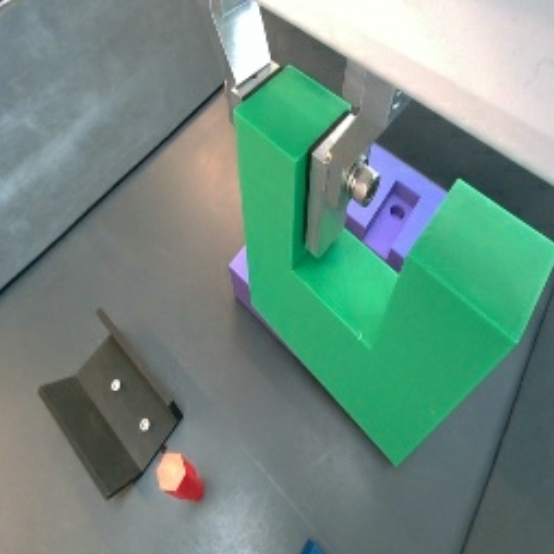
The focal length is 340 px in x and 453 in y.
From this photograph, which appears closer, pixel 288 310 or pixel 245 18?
pixel 245 18

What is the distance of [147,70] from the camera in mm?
517

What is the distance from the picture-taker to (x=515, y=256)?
0.095 m

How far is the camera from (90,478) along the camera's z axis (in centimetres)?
34.4

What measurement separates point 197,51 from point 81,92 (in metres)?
0.189

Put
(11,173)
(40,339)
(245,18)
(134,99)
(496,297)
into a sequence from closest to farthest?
(496,297)
(245,18)
(40,339)
(11,173)
(134,99)

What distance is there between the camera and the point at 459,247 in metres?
0.096

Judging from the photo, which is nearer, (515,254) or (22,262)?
(515,254)

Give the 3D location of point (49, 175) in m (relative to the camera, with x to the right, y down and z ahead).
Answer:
(-0.308, -0.103, 0.450)

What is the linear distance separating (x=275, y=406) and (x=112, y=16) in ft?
1.564

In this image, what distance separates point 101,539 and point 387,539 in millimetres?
275

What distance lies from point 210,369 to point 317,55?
459mm

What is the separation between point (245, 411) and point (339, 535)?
0.426 ft

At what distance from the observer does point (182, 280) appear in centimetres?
43.7

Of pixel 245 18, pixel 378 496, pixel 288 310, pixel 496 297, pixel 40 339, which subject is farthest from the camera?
pixel 40 339

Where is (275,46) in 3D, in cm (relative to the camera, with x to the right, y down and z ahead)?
(-0.2, -31.4, 61.6)

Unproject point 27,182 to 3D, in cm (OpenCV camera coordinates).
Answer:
(-32.9, -9.4, 43.8)

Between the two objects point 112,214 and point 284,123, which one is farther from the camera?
point 112,214

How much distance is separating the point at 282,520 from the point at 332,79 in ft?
1.673

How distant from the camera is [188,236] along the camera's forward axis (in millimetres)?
464

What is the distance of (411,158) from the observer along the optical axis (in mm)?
520

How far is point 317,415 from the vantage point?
37.1 centimetres

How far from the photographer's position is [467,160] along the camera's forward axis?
0.517 meters
